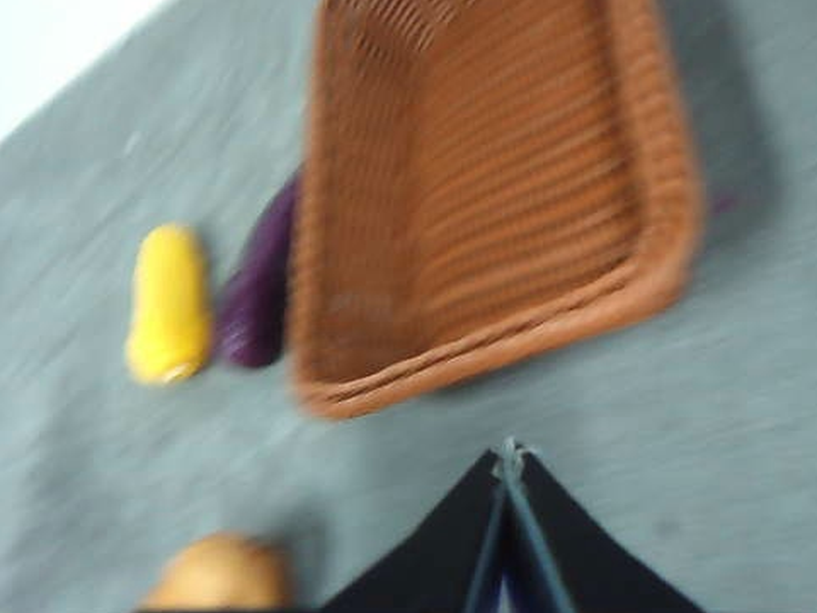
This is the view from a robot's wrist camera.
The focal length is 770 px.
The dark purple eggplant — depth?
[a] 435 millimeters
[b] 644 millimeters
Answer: [a] 435 millimeters
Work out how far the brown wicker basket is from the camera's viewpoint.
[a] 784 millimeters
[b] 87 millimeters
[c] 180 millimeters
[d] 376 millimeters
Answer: [d] 376 millimeters
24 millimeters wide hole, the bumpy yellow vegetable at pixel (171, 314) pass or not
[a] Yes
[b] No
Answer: [b] No
